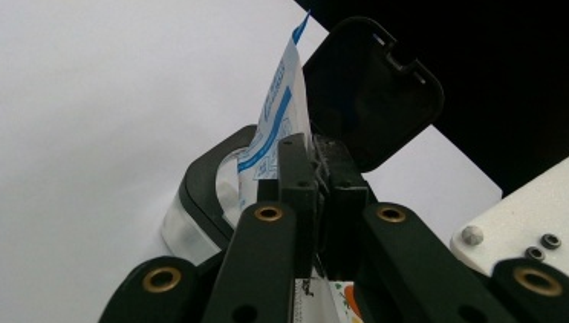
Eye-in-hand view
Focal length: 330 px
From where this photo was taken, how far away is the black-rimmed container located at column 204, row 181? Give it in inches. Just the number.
6.7
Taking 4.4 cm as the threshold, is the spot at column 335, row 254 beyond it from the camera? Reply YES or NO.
YES
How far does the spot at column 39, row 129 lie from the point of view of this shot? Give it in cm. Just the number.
22.4
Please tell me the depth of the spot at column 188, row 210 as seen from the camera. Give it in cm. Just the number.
16.8
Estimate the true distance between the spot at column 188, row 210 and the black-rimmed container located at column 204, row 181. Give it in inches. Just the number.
0.7
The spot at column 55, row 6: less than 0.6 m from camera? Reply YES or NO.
YES
